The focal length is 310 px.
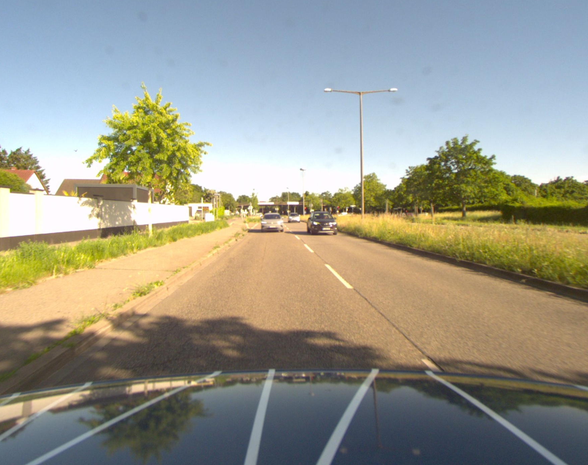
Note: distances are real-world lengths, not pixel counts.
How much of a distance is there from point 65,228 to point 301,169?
63266 millimetres

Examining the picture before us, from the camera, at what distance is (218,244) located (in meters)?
15.1

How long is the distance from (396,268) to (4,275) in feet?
31.0

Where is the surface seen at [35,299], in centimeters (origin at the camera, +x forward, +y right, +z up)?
(522, -465, -121)

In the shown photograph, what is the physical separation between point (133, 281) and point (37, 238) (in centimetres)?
684

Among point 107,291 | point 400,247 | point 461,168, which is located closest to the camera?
point 107,291

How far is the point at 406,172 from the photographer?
216ft

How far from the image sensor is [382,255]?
1216 cm

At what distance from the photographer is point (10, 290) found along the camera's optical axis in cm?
535

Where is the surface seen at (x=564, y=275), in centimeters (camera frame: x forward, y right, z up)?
(678, 551, -86)

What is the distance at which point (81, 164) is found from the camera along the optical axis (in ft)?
37.7

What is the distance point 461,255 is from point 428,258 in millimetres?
1242

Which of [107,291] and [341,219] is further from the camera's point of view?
[341,219]

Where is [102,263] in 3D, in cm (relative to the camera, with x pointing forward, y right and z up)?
(825, -540, -87)

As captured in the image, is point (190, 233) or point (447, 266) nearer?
point (447, 266)

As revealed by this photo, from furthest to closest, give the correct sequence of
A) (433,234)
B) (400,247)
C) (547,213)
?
1. (547,213)
2. (400,247)
3. (433,234)

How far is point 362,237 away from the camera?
723 inches

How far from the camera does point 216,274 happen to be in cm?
859

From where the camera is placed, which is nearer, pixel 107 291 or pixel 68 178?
pixel 107 291

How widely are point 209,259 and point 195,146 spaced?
606 cm

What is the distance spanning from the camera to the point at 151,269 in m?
8.20

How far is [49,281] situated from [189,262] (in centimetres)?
383

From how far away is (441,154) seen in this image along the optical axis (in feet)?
147
